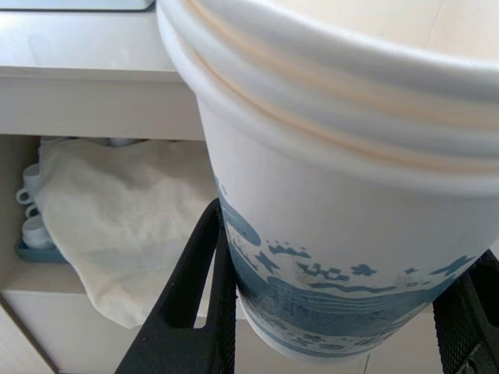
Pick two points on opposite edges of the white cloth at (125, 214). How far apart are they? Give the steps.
Actual size ≈ 38.7 cm
Edges: (124, 326), (127, 146)
Size in the image = √((127 - 124)² + (326 - 146)²) = 180 px
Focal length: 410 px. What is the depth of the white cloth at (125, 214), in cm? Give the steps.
Depth = focal length × actual size / size in the image = 410 × 38.7 / 180 = 88.2 cm
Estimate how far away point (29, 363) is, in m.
1.042
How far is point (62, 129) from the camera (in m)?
0.586
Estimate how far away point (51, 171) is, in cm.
86.0
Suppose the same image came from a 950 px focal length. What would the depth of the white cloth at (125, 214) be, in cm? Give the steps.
Depth = focal length × actual size / size in the image = 950 × 38.7 / 180 = 204.2 cm
